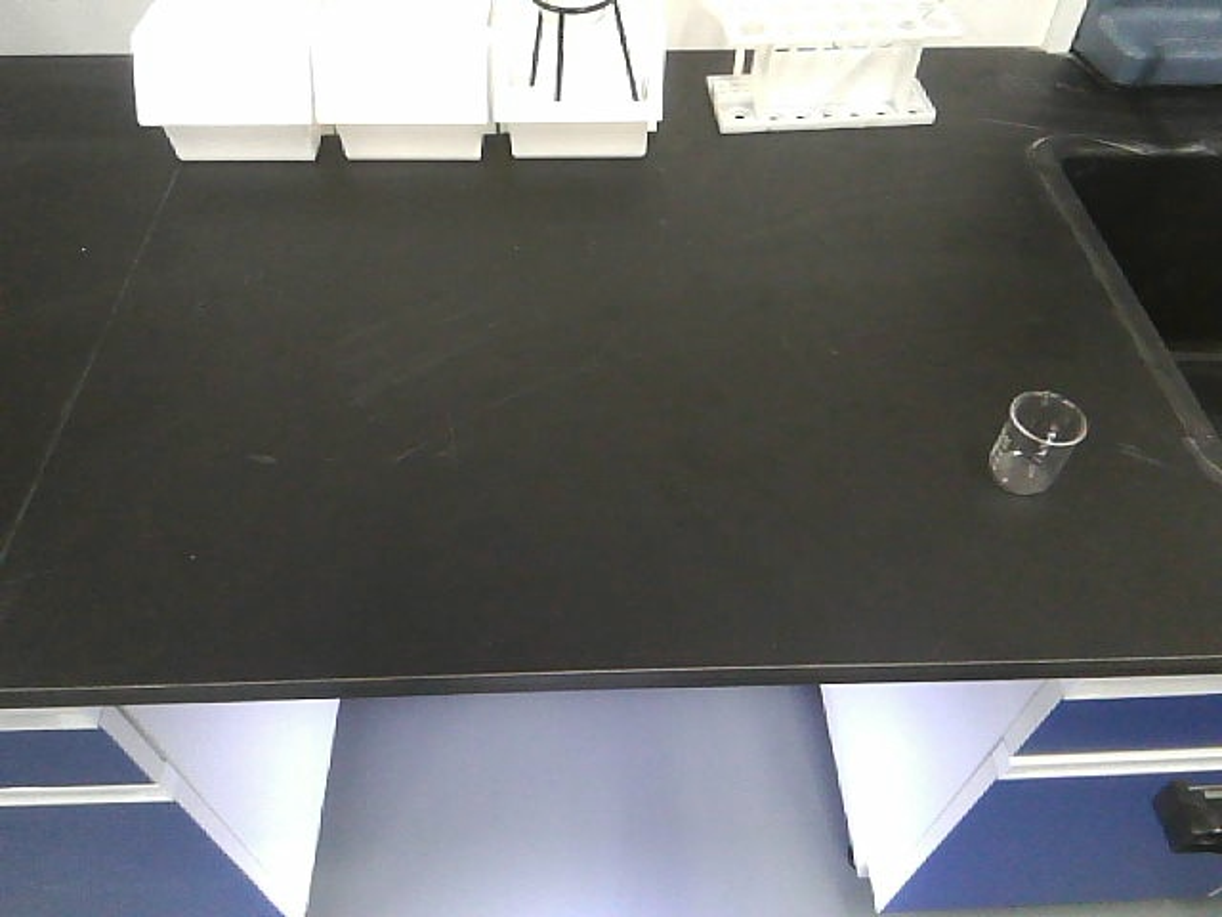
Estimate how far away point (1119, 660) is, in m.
0.576
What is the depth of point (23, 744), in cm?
67.1
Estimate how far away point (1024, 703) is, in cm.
71.9
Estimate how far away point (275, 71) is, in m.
1.000
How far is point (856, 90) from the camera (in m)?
0.950
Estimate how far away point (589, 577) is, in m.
0.608
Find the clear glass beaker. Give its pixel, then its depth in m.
(1028, 455), 0.662 m
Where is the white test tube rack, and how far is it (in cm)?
(799, 63), 93.3 cm
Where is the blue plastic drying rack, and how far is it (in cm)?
(1142, 42), 96.9 cm
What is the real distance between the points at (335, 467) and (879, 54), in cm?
67.9
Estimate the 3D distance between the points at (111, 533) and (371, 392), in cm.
20.0
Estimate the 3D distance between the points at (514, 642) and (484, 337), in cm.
28.0
